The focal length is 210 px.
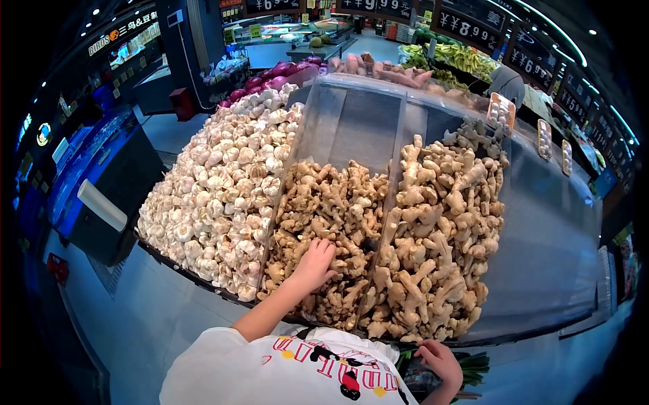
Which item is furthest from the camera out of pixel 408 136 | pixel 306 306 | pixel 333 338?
pixel 408 136

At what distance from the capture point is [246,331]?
0.37 m

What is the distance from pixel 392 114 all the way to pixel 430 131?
0.465 ft

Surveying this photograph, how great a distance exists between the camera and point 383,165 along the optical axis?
62.5 cm

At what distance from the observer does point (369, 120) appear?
63.8cm

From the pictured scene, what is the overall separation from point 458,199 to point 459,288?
241 mm

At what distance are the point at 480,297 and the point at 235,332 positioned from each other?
656 millimetres

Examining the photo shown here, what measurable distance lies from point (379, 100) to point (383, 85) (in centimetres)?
9.4

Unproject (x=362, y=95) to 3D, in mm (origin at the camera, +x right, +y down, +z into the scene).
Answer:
(102, -369, 638)

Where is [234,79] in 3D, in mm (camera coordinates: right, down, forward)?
(-1564, -1977, 2603)

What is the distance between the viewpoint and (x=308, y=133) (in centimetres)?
63.7

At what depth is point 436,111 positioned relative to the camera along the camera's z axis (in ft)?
1.99

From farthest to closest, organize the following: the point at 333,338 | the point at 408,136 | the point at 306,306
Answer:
the point at 408,136
the point at 306,306
the point at 333,338

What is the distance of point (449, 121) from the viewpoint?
59.9cm

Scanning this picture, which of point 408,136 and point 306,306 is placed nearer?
point 306,306

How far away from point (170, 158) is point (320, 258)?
2.85 m

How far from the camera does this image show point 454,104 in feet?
2.07

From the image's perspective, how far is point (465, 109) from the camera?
2.043 feet

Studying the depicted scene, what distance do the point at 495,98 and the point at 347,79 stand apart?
0.64 m

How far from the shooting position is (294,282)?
42.3 cm

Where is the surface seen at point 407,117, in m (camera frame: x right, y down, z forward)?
(0.249, -0.288, 0.615)
